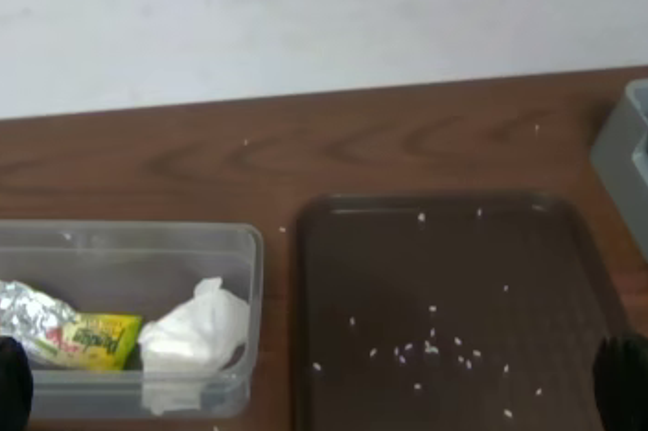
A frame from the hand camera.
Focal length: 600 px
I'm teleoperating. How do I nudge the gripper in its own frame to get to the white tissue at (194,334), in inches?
left 4.0, down 11.1 and forward 12.2
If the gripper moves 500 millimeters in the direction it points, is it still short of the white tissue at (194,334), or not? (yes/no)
no
